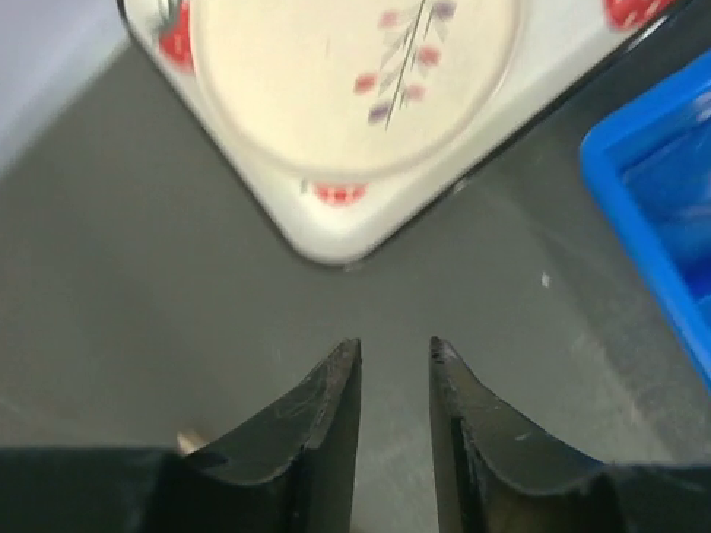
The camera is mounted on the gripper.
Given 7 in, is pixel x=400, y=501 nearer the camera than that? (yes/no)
No

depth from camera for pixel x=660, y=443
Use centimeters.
About 31.5 cm

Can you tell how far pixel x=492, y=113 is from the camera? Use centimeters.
About 32.7 cm

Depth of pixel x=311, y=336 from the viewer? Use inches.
About 15.0 in

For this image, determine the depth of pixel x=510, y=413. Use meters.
About 0.092 m

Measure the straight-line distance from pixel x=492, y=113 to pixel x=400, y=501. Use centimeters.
About 25.1 cm

